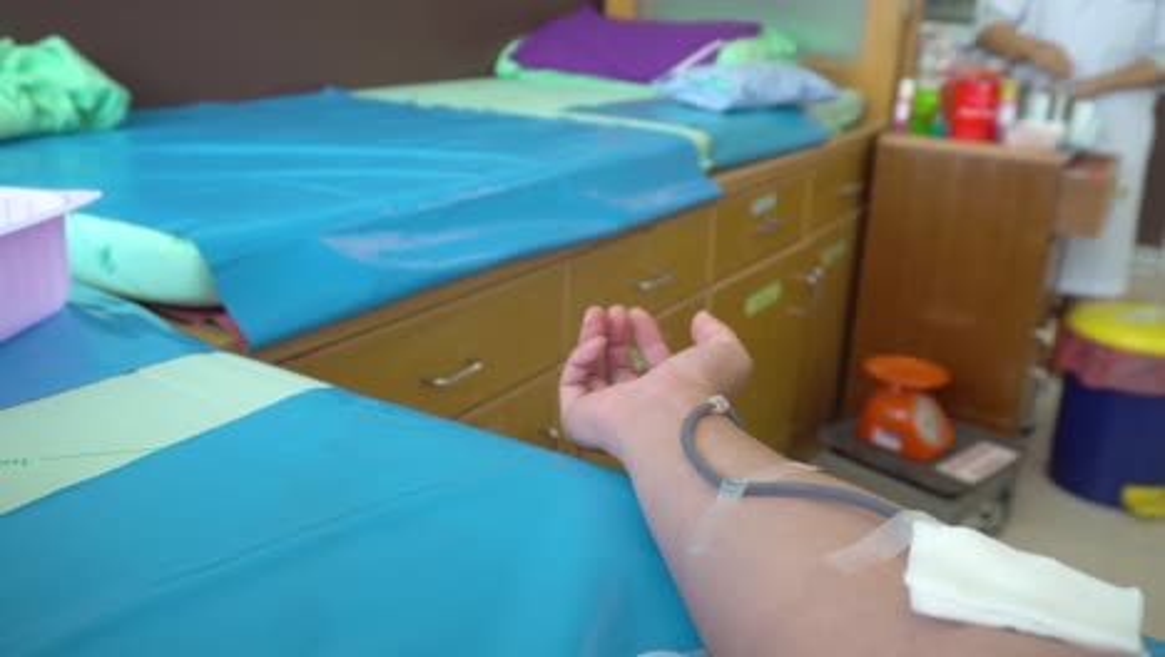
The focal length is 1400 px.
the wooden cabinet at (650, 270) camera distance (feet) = 8.4
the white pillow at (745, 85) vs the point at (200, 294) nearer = point at (200, 294)
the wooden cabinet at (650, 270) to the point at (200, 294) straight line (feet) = 3.1
